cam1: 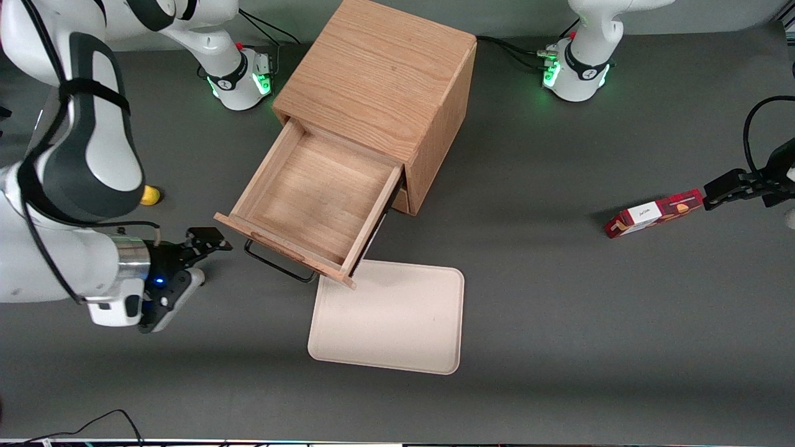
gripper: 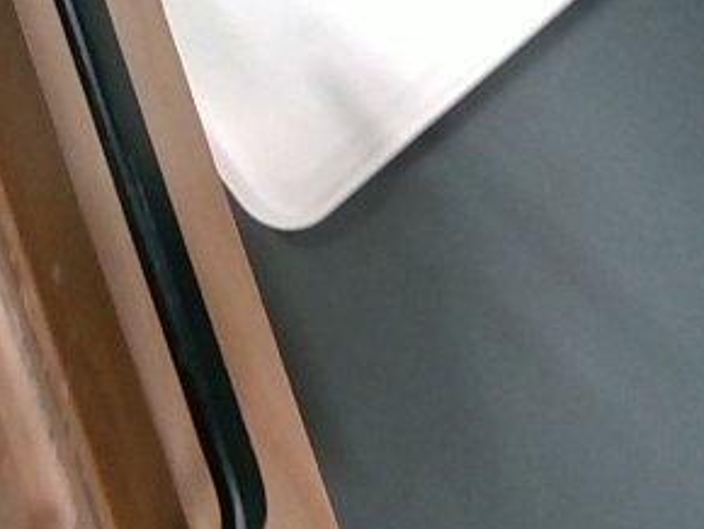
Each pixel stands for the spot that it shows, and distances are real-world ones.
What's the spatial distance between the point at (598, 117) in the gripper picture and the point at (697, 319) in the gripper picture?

10 cm.

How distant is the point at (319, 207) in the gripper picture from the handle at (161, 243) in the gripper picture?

28 cm.

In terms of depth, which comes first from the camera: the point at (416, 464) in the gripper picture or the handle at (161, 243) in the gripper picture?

The handle at (161, 243) in the gripper picture.

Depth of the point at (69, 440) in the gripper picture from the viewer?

22 cm.

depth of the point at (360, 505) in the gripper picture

51 cm.

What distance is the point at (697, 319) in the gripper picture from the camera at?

43 cm.

